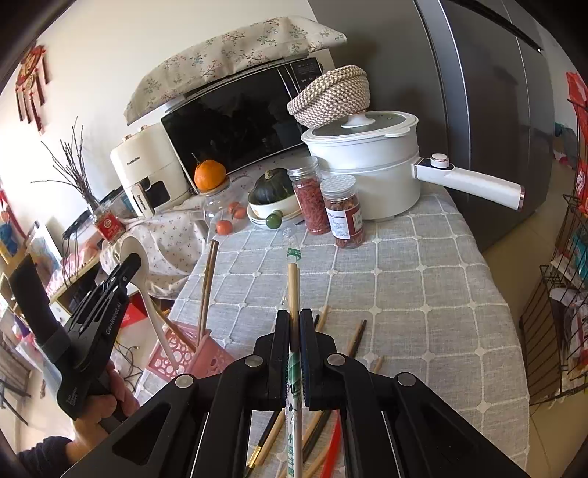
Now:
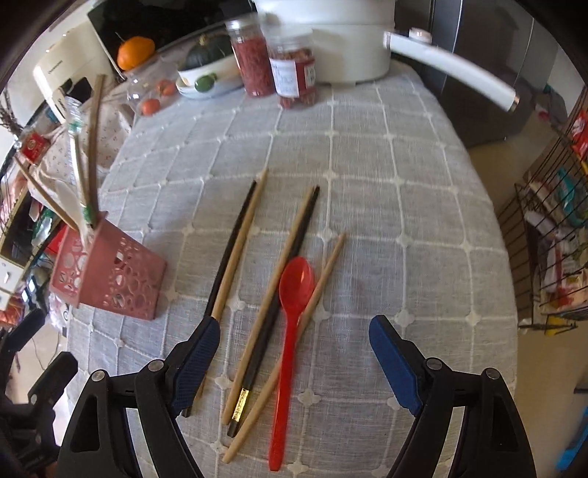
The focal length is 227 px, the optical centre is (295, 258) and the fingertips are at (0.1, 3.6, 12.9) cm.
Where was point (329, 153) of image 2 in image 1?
[374, 290]
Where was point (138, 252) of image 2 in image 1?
[227, 359]
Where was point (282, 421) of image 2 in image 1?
out of view
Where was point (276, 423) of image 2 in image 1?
out of view
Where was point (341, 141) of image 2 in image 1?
[384, 278]
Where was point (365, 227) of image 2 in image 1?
[399, 350]
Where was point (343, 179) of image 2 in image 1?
[384, 312]
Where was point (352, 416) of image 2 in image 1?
out of view
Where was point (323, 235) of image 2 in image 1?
[367, 358]
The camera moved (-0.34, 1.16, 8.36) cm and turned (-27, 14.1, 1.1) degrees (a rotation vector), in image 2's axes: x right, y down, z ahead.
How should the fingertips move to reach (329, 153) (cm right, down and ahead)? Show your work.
Same point in image 1: (374, 290)
Lens distortion: too large to triangulate
Depth ≈ 23.3 cm
Right of the camera ≈ 3.8 cm
Down from the camera ≈ -11.8 cm
From the fingertips = (right, down, depth) - fingertips = (3.8, -11.8, 23.3) - (0.1, 3.6, 12.9) = (3.7, -15.4, 10.4) cm
Between the fingers? no
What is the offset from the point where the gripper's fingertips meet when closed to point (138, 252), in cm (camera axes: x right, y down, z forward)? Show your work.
Same point in image 1: (227, 359)
Lens distortion: too large to triangulate
Depth ≈ 17.0 cm
Right of the camera ≈ -14.2 cm
Down from the camera ≈ -0.6 cm
From the fingertips = (right, down, depth) - fingertips = (-14.2, -0.6, 17.0) - (0.1, 3.6, 12.9) = (-14.3, -4.2, 4.1) cm
Between the fingers? no
